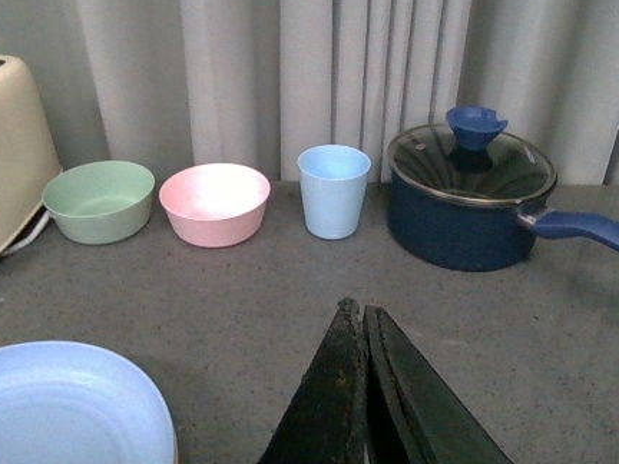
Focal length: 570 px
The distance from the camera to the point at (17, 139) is 58.4 cm.
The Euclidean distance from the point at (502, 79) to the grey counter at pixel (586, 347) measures 32.0 cm.
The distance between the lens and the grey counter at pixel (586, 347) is 49.2 cm.
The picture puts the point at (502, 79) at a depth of 65.5 cm.
